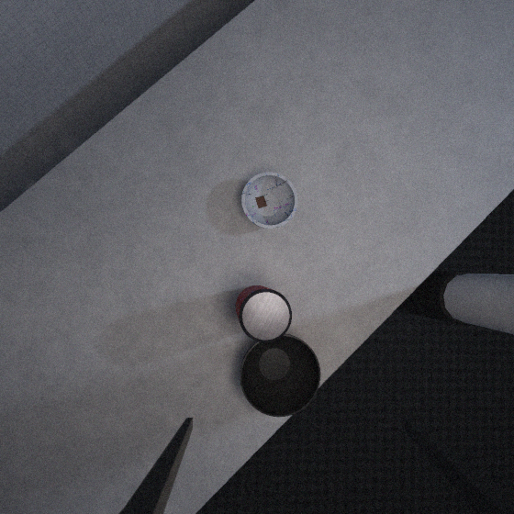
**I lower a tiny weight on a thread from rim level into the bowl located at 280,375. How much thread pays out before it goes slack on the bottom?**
About 6 centimeters.

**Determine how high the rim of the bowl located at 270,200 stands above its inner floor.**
About 3 centimeters.

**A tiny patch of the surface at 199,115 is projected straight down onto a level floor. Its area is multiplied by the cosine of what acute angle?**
About 0 degrees.

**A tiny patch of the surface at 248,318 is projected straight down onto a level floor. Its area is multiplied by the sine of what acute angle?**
About 90 degrees.

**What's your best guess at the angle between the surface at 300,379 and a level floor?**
About 54 degrees.

